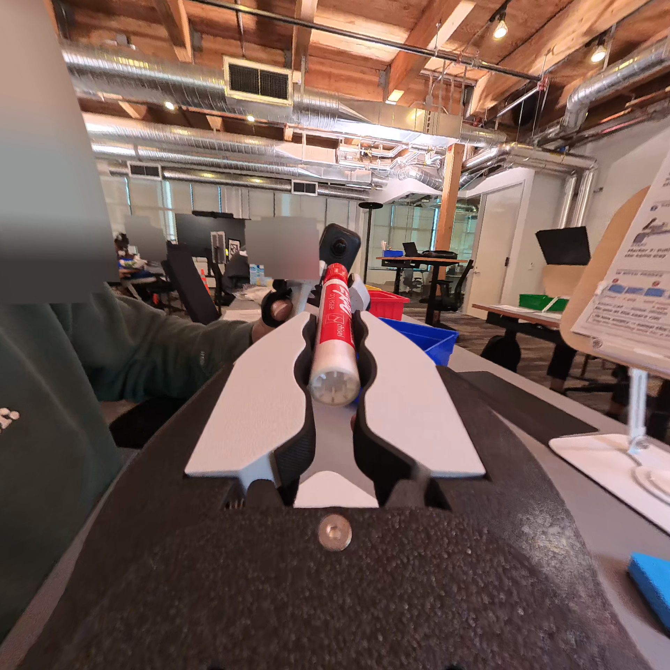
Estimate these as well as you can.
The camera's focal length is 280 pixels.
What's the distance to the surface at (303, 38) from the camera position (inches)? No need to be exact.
112in
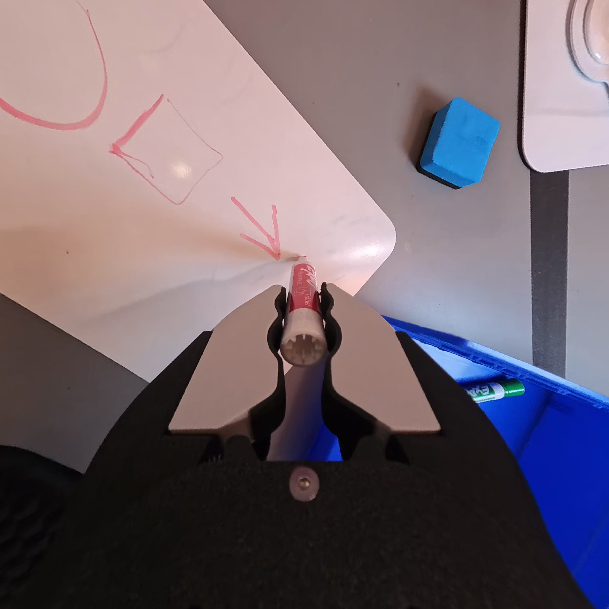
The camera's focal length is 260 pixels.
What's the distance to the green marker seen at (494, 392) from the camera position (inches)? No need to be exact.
10in
